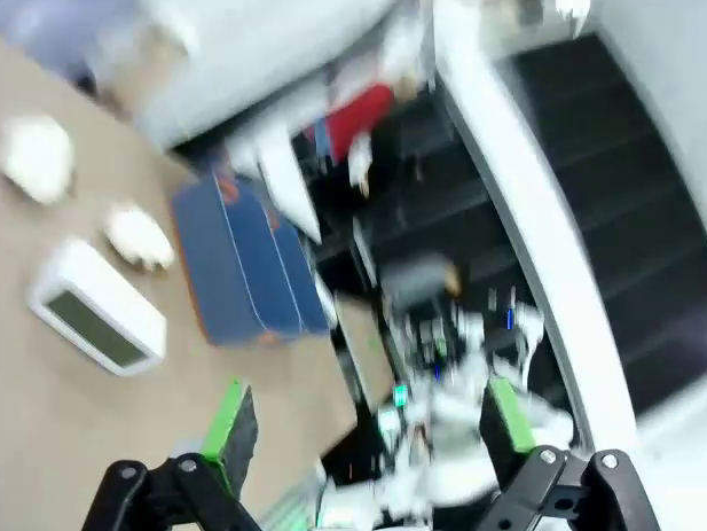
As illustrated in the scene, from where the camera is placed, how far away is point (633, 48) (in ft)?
12.118

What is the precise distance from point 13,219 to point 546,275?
451.2cm

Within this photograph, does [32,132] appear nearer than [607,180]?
Yes

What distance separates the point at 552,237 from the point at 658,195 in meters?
1.490

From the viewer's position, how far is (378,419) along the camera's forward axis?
2061 millimetres

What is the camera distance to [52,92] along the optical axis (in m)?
0.404

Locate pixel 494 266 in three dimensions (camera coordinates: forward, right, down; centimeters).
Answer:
(439.5, 155.8, 0.3)

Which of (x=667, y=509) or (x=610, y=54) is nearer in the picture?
(x=667, y=509)

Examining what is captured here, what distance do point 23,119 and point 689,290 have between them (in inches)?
206.39

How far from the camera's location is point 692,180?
11.822 ft

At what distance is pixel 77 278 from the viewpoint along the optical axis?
289mm

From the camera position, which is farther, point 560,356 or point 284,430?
point 560,356

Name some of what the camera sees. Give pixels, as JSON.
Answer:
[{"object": "baskets", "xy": [244, 265]}]

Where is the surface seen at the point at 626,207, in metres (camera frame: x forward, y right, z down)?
(3.969, 3.087, -0.703)

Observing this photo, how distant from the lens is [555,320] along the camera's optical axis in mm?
3990

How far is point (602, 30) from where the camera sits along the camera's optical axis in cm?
414.2

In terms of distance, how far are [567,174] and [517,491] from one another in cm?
494.1

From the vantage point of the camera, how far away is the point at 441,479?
0.928m
